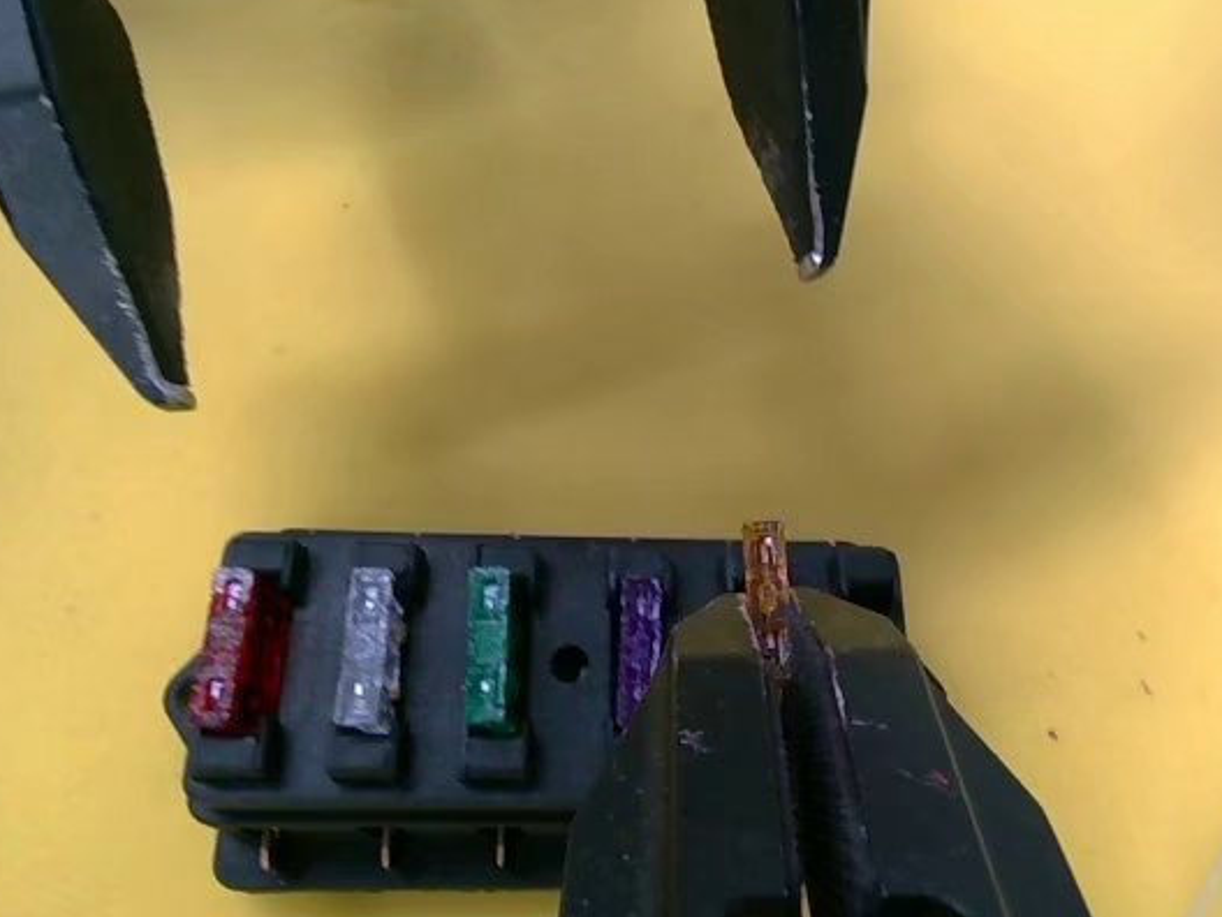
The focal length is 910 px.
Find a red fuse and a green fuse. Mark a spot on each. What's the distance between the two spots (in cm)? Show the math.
Red fuse: at (237, 684), depth ≈ 11.2 cm
Green fuse: at (494, 633), depth ≈ 11.9 cm
Gap in the image plane ≈ 3.1 cm
Depth gap = 11.9 - 11.2 = 0.7 cm
Distance = √(gap in the image plane² + depth gap²) = √(3.1² + 0.7²) = 3.2 cm
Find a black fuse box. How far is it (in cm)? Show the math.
Pixel: (438, 802)
Edge pixels: (453, 536), (453, 888)
Span in pixels = 888 - 536 = 352 px
Actual span ≈ 4.8 cm
Distance = focal length · actual span / span in pixels = 910 · 4.8 / 352 = 12.4 cm
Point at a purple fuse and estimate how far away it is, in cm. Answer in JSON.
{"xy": [637, 626], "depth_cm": 12.3}
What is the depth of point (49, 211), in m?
0.086
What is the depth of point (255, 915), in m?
0.130
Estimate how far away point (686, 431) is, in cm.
16.7
